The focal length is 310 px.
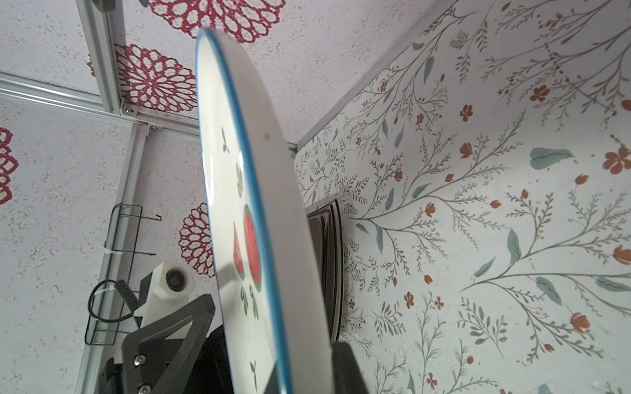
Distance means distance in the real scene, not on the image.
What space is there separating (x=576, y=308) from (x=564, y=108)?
14.5 cm

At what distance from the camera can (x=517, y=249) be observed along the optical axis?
10.57 inches

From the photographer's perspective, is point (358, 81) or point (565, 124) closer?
point (565, 124)

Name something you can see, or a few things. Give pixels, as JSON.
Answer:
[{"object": "round white watermelon-printed plate", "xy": [284, 226]}]

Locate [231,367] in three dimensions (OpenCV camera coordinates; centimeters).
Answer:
(-5.7, 10.8, 21.3)

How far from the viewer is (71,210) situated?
618 mm

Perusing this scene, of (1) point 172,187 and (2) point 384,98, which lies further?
(1) point 172,187

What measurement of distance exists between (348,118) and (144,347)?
0.46 m

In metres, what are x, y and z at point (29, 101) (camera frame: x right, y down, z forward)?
(-0.582, -0.182, 0.622)

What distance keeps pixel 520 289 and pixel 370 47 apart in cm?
40.5

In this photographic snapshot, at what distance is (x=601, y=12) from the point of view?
0.758ft

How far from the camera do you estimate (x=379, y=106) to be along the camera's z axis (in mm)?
483

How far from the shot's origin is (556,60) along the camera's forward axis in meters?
0.26

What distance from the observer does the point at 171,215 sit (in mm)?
704

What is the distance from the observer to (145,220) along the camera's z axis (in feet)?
2.22

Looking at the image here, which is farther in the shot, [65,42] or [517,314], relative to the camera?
[65,42]

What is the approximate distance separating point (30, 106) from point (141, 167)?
0.759 ft

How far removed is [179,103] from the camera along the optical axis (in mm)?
680
